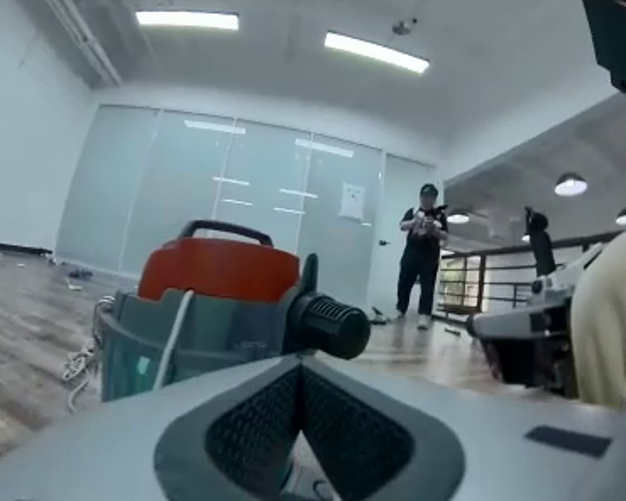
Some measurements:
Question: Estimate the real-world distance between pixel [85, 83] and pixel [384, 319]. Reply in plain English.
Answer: Close to 5.52 metres.

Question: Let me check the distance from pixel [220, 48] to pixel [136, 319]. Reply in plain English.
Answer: Close to 4.52 metres.

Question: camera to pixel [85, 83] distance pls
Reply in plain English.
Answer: Estimated at 2.55 metres.

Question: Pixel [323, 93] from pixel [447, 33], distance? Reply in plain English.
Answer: Just about 2.04 metres.

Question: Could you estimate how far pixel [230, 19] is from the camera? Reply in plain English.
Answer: Looks like 2.03 metres.

